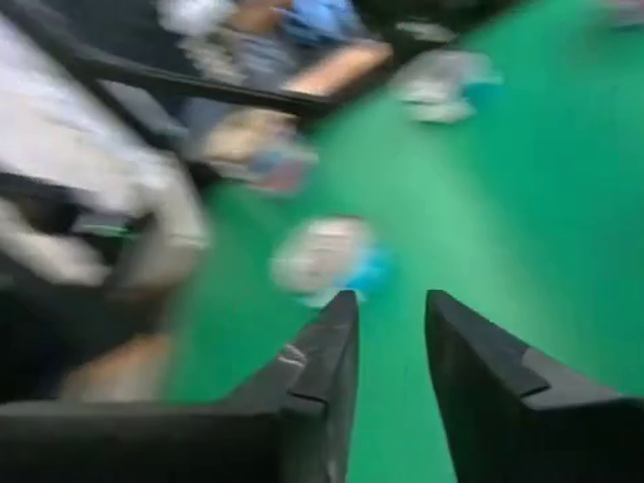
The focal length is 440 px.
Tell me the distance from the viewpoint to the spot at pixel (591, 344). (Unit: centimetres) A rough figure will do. 24
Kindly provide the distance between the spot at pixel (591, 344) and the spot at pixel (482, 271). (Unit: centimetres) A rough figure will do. 9
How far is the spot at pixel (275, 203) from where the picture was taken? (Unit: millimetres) 558
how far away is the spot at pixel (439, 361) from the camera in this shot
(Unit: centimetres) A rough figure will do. 9
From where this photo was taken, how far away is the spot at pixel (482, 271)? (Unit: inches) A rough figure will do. 12
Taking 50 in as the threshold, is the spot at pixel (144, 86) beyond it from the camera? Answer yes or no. no
